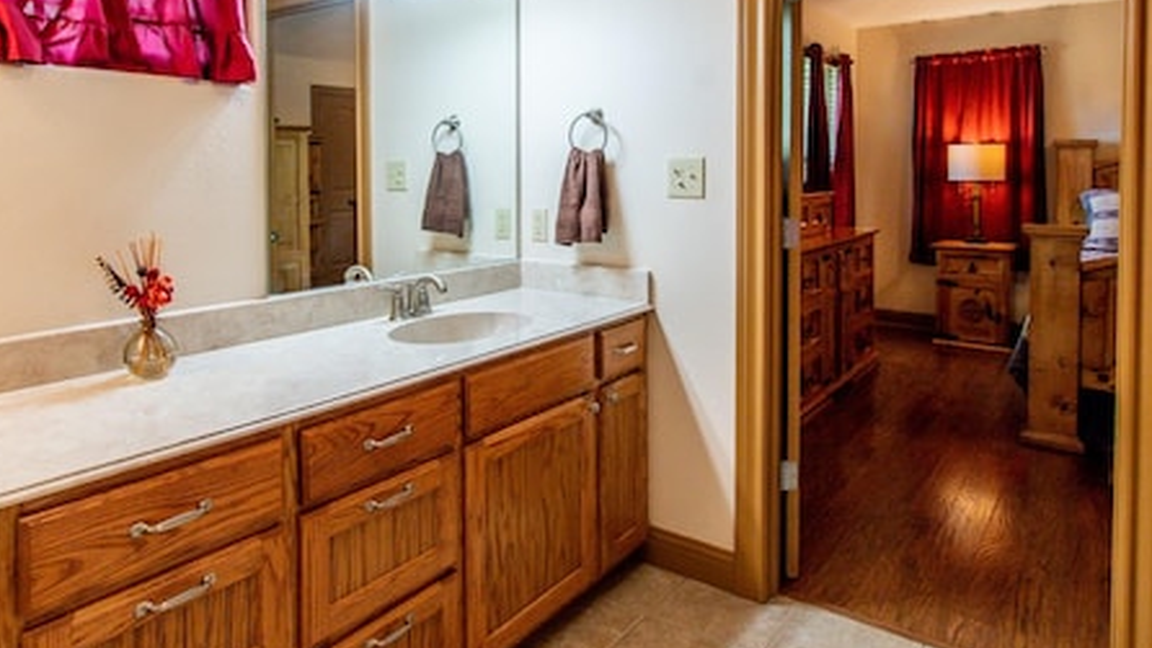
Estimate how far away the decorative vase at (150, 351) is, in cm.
156.1
